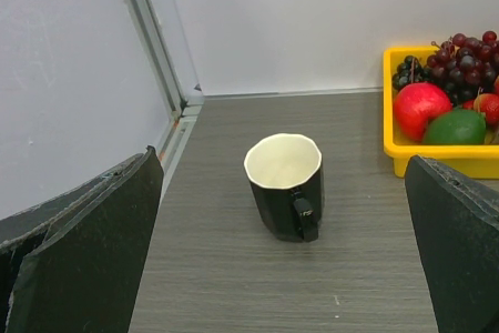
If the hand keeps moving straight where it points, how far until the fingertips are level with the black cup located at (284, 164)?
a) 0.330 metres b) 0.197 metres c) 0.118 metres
b
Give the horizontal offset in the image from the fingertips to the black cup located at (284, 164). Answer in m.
Left 0.008 metres.
